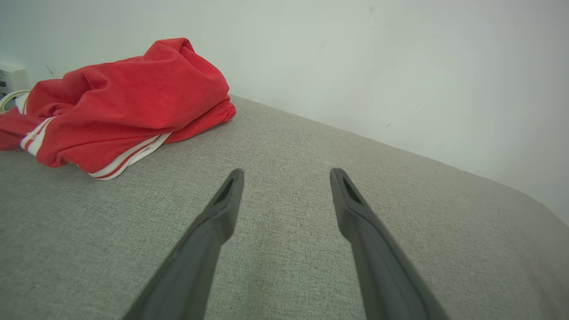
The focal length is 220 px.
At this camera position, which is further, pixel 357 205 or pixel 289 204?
pixel 289 204

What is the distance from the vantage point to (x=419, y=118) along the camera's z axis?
0.594m

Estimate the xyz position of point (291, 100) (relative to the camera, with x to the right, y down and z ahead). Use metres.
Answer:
(0.022, -0.147, 0.595)

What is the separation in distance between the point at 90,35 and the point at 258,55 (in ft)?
1.496

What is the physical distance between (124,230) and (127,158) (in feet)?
0.244

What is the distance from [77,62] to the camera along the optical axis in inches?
22.97

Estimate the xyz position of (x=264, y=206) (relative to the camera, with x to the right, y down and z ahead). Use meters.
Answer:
(-0.019, 0.052, 0.217)

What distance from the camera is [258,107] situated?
0.421 metres

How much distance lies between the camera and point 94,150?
0.583 ft

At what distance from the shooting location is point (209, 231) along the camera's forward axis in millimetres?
72

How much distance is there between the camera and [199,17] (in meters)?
0.511

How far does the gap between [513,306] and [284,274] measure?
0.799 feet

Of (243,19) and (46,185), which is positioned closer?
(46,185)

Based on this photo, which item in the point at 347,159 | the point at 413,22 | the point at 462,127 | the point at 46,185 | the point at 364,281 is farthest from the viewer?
the point at 462,127

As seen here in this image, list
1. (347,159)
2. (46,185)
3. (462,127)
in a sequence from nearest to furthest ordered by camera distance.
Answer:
(46,185) → (347,159) → (462,127)

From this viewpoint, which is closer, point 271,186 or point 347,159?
point 271,186

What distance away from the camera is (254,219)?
0.663ft

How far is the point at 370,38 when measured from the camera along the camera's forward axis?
0.506 metres

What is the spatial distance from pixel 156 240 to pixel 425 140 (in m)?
0.696

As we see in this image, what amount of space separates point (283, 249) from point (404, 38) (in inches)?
21.67

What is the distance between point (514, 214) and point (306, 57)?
0.522m

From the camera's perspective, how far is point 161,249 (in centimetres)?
16.3

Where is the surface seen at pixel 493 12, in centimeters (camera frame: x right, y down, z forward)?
(47.5, -31.9, 45.6)
